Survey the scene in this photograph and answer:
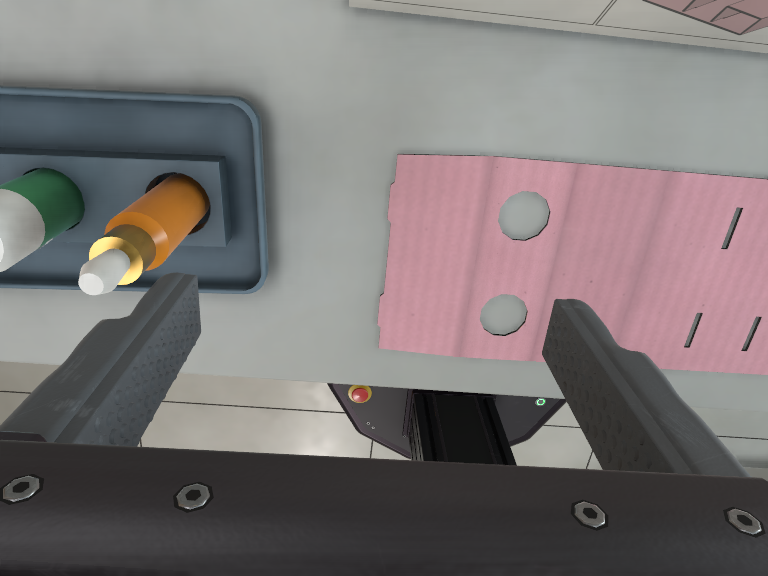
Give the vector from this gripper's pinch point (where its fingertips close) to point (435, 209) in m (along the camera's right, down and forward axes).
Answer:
(0.029, -0.050, 0.120)

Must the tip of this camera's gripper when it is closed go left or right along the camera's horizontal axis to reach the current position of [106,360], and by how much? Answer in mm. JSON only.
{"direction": "left", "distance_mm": 56}

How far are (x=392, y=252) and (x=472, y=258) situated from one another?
44 mm

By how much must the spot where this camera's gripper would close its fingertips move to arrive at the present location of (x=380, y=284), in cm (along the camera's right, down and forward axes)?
(0.0, -1.0, 14.0)

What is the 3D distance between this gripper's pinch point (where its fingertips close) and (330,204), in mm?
133

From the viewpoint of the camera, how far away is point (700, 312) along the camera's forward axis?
1.039 feet

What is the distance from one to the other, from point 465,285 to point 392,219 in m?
0.057

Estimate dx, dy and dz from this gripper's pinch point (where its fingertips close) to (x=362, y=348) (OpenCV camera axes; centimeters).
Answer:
(-1.1, 2.8, 15.8)

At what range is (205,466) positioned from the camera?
72 mm

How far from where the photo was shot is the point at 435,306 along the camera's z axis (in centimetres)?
30.9

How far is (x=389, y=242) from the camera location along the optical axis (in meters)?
0.291

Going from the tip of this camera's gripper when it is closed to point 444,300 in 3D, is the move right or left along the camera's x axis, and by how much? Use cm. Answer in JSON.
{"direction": "right", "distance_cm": 3.7}

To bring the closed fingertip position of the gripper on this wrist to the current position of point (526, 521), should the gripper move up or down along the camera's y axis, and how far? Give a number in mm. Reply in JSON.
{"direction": "down", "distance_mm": 21}

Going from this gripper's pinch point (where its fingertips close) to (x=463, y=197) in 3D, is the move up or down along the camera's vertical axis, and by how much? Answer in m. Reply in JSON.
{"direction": "up", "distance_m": 0.056}

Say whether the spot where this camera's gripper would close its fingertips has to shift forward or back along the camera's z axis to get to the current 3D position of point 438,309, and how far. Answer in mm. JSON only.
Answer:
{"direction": "forward", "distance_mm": 146}

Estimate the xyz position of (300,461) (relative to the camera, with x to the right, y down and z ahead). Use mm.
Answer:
(-11, 24, 74)

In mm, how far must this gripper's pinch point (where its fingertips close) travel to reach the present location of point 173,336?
58

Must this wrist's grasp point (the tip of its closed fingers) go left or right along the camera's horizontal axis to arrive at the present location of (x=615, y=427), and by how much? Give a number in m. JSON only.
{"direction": "right", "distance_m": 0.053}

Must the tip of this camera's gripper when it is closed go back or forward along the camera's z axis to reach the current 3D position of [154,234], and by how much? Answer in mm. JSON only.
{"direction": "forward", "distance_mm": 47}

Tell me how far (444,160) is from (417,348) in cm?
11.2
